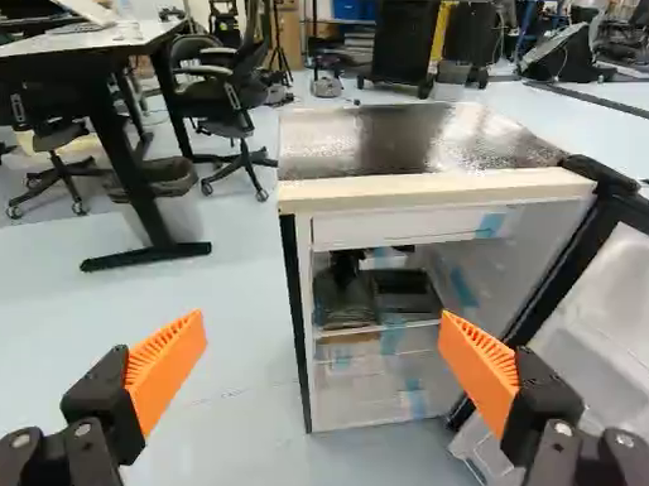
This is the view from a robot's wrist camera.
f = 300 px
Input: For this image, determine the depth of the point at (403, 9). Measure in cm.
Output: 326 cm.
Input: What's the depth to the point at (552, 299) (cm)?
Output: 50 cm.
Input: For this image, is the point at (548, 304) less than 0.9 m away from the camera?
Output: Yes.
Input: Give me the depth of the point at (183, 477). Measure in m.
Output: 0.75 m.
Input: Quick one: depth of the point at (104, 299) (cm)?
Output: 119 cm.
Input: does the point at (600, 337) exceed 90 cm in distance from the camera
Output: No.
